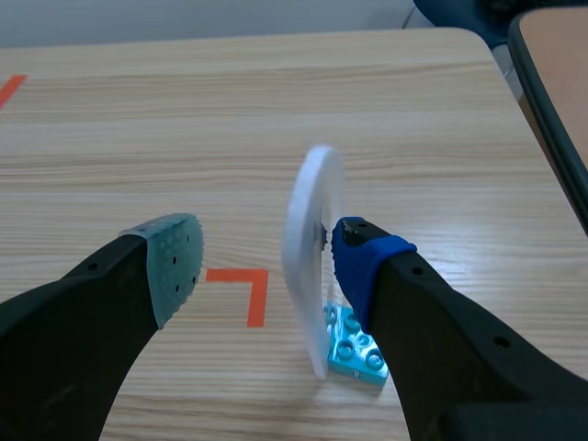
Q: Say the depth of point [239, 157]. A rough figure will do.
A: 32 centimetres
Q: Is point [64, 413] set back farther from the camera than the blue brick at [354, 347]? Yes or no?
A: no
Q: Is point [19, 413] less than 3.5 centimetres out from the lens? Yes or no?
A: no
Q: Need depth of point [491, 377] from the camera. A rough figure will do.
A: 6 centimetres
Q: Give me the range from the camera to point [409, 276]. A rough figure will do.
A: 10 centimetres
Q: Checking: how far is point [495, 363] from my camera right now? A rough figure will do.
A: 7 centimetres
